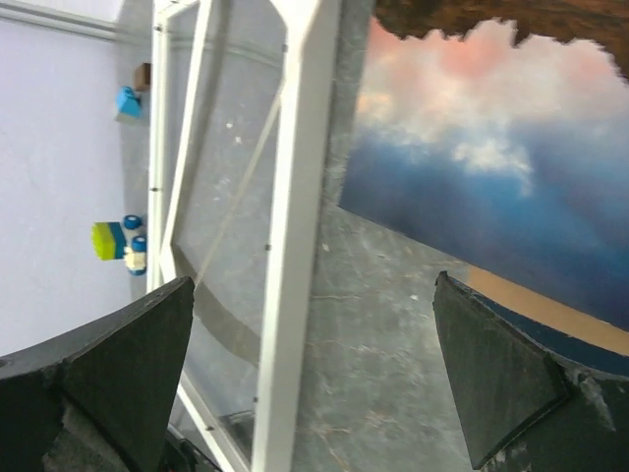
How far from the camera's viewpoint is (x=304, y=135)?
0.871 feet

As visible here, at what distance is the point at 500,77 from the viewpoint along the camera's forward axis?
0.17 meters

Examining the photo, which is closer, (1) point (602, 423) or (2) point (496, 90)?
(1) point (602, 423)

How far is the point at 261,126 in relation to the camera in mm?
346

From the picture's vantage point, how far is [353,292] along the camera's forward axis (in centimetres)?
26.0

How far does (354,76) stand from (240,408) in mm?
316

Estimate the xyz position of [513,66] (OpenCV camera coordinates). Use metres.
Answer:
(0.080, -0.068, 0.170)

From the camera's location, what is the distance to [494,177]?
178mm

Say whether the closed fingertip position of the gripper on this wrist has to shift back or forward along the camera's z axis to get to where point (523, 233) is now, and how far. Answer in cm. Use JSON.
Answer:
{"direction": "forward", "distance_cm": 2.0}

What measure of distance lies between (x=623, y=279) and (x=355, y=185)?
143 mm

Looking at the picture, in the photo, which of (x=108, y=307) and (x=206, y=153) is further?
(x=108, y=307)

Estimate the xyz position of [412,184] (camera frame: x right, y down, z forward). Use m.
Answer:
(0.050, -0.026, 0.216)

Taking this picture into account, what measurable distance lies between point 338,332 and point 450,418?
9.0 centimetres

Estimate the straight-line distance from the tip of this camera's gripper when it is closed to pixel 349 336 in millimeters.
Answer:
125

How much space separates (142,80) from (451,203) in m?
0.55

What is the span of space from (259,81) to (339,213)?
15.0cm

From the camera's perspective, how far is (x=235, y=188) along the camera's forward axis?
394 mm

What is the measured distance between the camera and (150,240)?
557 millimetres

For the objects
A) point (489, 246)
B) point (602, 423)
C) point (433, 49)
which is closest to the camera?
point (602, 423)

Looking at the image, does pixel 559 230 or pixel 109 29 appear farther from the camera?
pixel 109 29

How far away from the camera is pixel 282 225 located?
27.8 centimetres

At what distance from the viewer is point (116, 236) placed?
0.67 meters

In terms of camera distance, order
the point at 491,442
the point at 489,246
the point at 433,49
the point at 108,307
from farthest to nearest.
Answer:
1. the point at 108,307
2. the point at 433,49
3. the point at 489,246
4. the point at 491,442

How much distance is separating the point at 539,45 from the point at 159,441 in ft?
0.62

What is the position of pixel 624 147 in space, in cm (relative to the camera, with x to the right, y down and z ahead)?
(10.3, -2.9, 13.9)

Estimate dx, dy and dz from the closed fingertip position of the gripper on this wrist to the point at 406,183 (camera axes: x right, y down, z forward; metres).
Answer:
(0.048, -0.044, 0.069)

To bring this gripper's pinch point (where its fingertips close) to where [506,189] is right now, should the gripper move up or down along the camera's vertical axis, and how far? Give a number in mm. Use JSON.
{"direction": "up", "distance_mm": 37}
